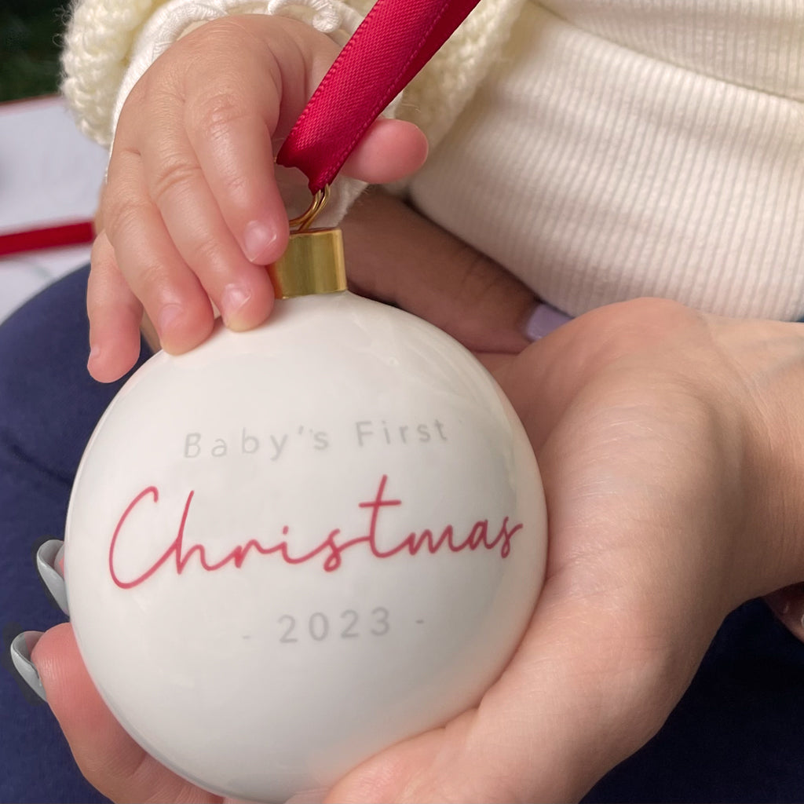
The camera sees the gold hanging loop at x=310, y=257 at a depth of 21.4 centimetres.
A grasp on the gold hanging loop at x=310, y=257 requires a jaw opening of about 1.0 centimetres.
